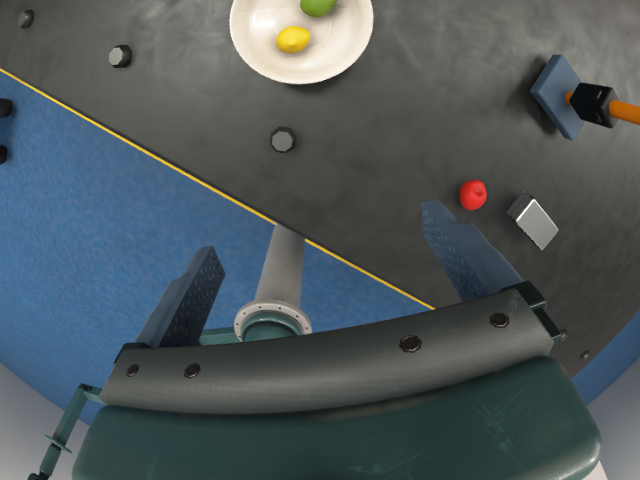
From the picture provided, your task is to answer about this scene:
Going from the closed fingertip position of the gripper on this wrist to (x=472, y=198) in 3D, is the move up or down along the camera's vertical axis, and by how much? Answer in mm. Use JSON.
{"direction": "up", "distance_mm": 69}

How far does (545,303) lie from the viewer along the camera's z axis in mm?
67

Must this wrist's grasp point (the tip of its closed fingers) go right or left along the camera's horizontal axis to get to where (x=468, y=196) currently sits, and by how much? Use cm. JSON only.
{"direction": "right", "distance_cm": 24.7}

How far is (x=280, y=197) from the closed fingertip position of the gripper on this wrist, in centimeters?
35.3

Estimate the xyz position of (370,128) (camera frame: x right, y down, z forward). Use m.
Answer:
(0.079, -0.174, 0.435)

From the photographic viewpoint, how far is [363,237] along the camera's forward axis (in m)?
0.530

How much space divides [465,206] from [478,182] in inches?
1.88

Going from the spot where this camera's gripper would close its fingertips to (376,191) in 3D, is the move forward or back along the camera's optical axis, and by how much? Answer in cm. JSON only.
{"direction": "forward", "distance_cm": 33.4}

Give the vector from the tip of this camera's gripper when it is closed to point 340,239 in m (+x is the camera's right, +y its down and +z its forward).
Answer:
(0.038, -0.001, 0.379)

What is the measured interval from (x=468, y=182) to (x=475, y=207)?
1.74 inches

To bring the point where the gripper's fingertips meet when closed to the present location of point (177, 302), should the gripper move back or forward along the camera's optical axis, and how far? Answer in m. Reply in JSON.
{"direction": "back", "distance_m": 0.041}

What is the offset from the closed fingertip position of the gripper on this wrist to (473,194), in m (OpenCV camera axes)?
(0.254, -0.075, 0.287)

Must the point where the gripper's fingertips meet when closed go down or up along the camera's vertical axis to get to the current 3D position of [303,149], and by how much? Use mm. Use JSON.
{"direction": "up", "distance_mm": 143}

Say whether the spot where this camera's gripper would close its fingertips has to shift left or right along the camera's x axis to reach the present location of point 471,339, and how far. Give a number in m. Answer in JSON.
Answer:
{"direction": "right", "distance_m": 0.032}

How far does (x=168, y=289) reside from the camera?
0.398 ft

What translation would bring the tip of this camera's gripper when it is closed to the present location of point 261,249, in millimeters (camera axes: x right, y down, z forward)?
(-319, 52, 1449)

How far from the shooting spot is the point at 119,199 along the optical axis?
144.0 centimetres

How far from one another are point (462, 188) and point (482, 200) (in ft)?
0.132

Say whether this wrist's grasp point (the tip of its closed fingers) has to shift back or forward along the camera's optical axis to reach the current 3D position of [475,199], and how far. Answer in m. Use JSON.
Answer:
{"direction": "forward", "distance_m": 0.289}

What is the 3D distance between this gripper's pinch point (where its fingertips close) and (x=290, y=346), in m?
0.092
